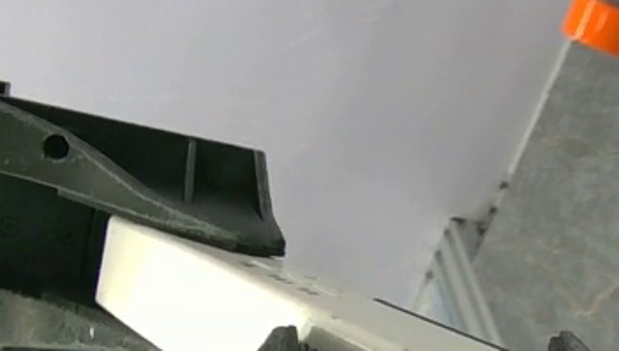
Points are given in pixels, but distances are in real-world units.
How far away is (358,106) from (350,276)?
20.5 cm

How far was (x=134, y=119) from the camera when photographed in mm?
747

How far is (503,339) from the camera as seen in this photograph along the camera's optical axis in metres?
0.64

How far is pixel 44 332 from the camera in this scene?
0.801ft

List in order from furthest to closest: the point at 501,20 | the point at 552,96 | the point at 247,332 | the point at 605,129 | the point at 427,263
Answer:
the point at 427,263, the point at 501,20, the point at 552,96, the point at 605,129, the point at 247,332

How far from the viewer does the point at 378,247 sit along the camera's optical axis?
2.743ft

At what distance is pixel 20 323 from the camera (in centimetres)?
24.8

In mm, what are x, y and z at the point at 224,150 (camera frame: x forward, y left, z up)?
(262, 26, 7)

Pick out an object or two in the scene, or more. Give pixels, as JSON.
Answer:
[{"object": "orange ring", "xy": [600, 22]}]

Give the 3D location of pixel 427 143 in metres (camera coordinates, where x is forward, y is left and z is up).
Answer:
(0.777, -0.122, 0.032)

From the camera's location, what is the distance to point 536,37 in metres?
0.72

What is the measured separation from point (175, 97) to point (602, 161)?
0.39 metres

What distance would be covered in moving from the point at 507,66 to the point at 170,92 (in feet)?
1.04

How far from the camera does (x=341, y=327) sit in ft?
0.47

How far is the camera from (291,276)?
18.8 cm

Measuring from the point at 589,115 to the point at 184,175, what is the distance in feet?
1.39

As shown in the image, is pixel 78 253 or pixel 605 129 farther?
pixel 605 129

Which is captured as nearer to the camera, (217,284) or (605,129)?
(217,284)
